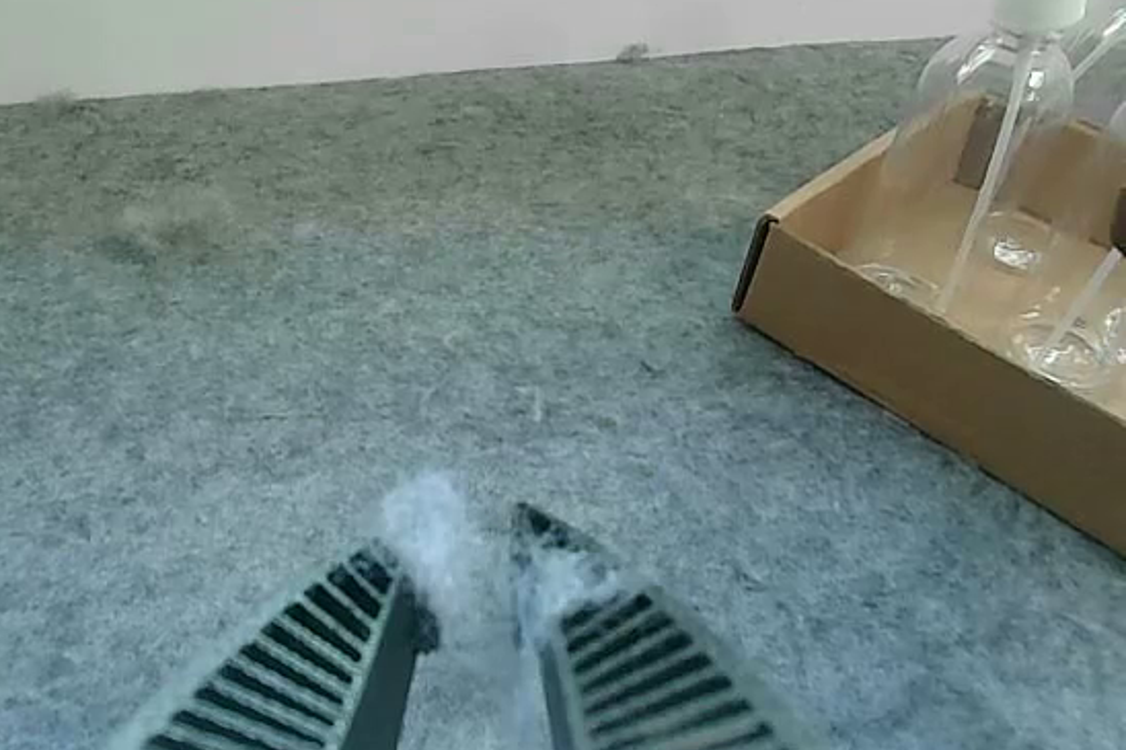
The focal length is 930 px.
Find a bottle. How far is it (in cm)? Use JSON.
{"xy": [987, 118], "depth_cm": 27.2}
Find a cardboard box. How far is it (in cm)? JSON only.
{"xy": [946, 375], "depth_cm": 27.1}
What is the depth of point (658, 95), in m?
0.430
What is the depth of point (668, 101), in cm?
42.8
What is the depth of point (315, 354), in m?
0.297
